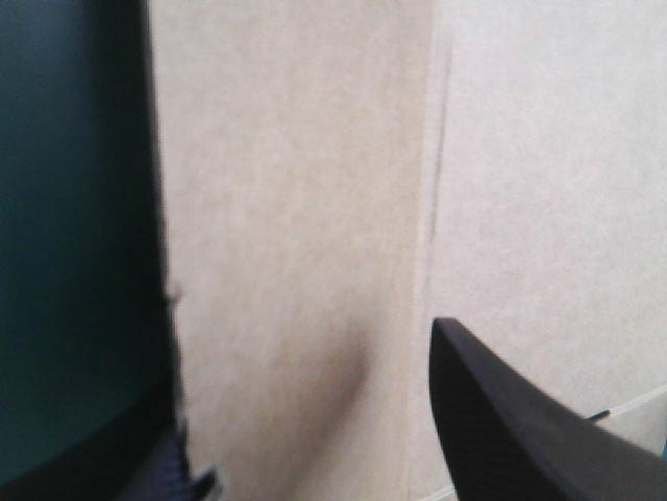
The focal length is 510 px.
(1) How far away from the viewer does the surface at (102, 310) sit?
Solution: About 124 millimetres.
(2) For my depth test, please say which of the surface at (624, 405) and the surface at (620, 193) is the farther object.
Solution: The surface at (624, 405).
(3) Checking: how far is the surface at (16, 347) from my camera right now?
Solution: About 118 millimetres.
(4) Quick check: how far is the surface at (102, 310) from the surface at (16, 347)?
Solution: About 19 millimetres.
(5) Tell me the distance from the viewpoint to the surface at (514, 25).
Solution: About 165 millimetres.
(6) How far off is the surface at (544, 286) from whoever took this picture?
Solution: About 205 millimetres.
(7) depth of the surface at (31, 332)
Solution: About 119 millimetres.
